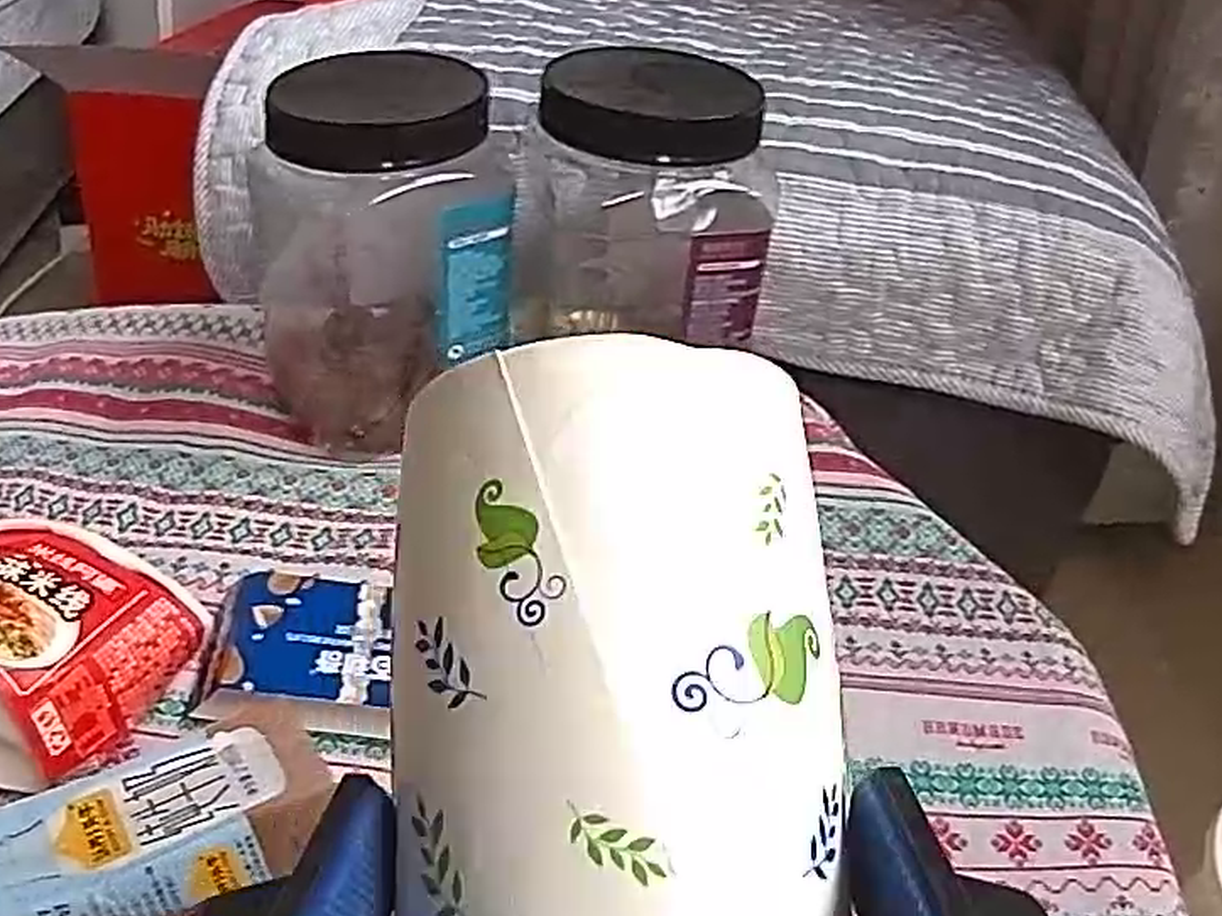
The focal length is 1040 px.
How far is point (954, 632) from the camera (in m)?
0.413
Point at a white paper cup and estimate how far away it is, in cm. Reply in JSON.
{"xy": [629, 710], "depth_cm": 10.0}
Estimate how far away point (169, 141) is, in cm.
78.0
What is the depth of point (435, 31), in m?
0.549
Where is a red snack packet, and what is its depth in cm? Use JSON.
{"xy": [21, 659], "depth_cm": 29.1}
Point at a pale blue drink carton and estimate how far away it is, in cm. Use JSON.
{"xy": [122, 854], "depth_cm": 26.3}
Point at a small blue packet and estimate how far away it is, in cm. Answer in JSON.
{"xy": [308, 651], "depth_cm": 34.9}
